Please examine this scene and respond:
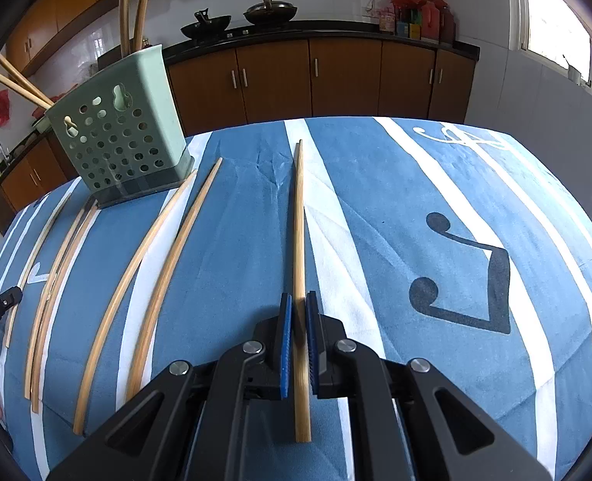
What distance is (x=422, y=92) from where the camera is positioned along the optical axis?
1147 millimetres

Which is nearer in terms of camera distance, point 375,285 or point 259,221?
point 375,285

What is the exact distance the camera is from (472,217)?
0.169 meters

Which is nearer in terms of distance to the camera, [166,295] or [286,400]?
[286,400]

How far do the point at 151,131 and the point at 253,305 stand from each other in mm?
176

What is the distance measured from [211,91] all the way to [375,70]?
0.932 meters

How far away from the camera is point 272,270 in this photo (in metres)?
0.148

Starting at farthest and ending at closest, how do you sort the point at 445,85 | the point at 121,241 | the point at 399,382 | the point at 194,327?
the point at 445,85
the point at 121,241
the point at 194,327
the point at 399,382

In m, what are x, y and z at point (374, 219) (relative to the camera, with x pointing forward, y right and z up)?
(0.173, 0.059, 0.016)

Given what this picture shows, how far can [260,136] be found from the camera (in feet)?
0.907

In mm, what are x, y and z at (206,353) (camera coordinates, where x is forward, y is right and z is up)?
(115, -50, -62)

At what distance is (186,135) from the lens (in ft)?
4.032

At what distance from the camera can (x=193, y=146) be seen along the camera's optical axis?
0.277 meters

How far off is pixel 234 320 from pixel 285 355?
0.058 m

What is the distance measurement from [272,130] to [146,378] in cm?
29.5

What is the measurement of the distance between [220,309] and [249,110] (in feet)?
4.373

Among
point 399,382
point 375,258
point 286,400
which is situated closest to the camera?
point 399,382

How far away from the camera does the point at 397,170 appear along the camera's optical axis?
0.215 metres

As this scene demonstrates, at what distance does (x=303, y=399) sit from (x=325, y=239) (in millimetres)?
103

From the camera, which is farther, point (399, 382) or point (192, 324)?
point (192, 324)

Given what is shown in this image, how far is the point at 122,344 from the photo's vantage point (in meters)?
0.115

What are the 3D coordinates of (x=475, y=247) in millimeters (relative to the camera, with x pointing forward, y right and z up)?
(147, 140, -5)

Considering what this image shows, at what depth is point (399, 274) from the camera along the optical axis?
5.48 inches
